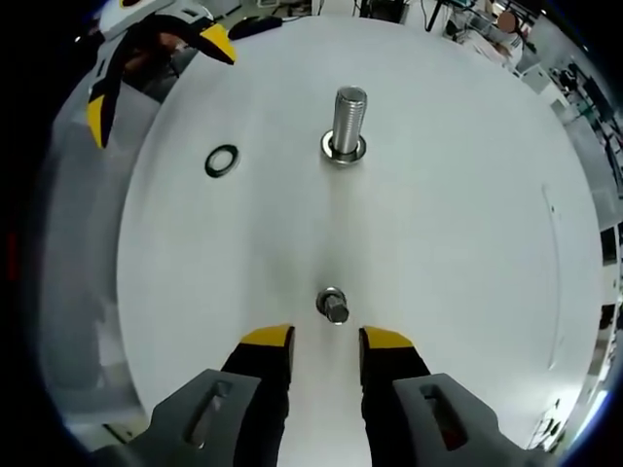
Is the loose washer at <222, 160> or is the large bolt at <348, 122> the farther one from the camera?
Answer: The loose washer
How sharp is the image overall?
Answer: Slightly soft and blurry
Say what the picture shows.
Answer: A gripper's two dark, yellow-tipped fingers point toward metal bolts and a ring on a white tabletop.
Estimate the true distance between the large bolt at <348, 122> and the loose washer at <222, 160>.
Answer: Approximately 11.6 cm
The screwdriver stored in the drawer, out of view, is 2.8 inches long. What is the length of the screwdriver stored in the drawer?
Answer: The screwdriver is 2.8 inches long.
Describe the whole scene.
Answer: Two metal bolts stand on a white tabletop, with a dark ring lying to the left. Black and grey gripper fingers with yellow tips reach in from the bottom, and another yellow-tipped gripper is at the top left. A cluttered room is visible beyond the table.
